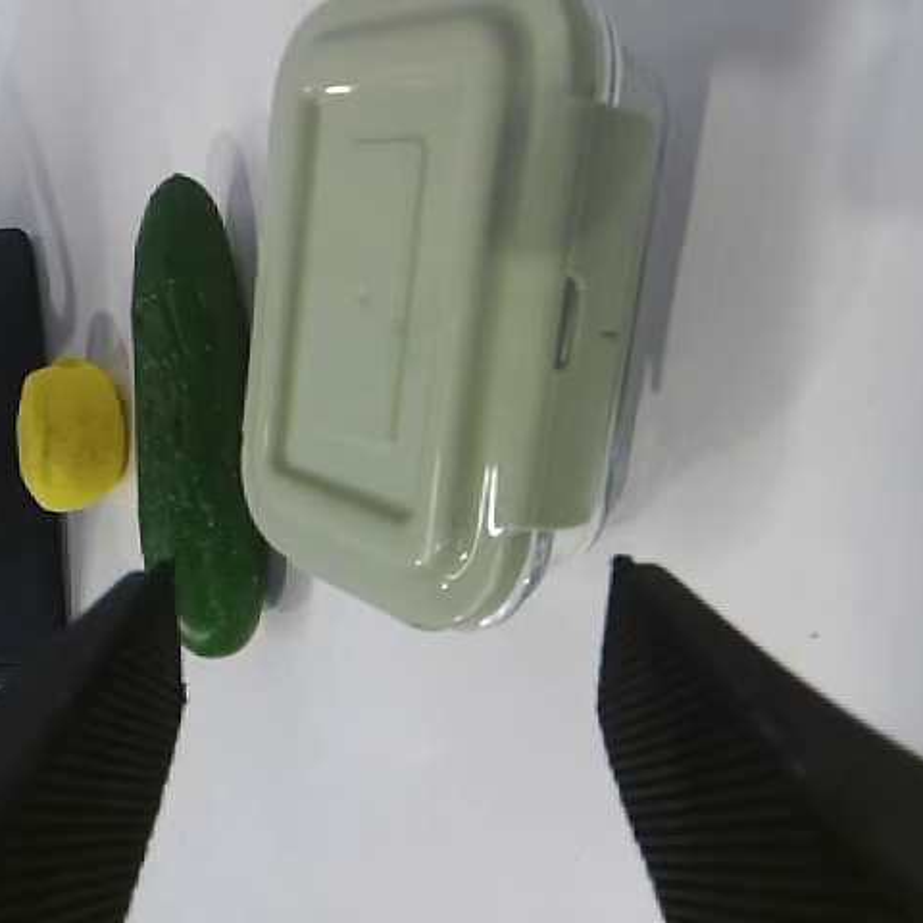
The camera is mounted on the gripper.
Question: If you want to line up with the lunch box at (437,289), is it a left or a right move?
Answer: right

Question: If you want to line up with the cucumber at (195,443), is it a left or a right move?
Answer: left

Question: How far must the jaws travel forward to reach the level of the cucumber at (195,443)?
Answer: 0.197 m

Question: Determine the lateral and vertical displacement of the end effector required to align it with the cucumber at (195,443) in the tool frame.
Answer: left 0.062 m, then down 0.067 m

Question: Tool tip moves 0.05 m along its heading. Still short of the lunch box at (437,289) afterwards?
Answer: yes

